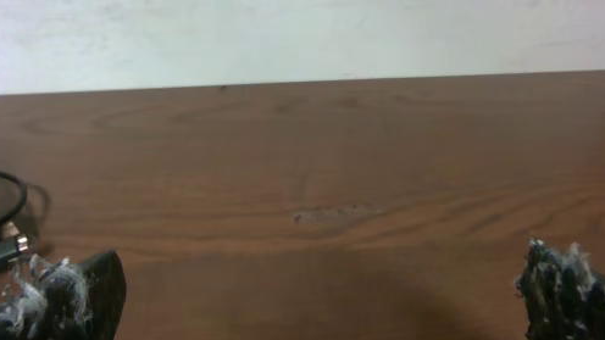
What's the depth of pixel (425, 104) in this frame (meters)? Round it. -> 0.54
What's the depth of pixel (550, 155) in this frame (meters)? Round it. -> 0.43
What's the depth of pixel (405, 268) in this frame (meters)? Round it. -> 0.31
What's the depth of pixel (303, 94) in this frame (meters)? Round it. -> 0.58
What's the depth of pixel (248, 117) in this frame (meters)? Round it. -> 0.52
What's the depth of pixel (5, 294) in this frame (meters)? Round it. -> 0.31
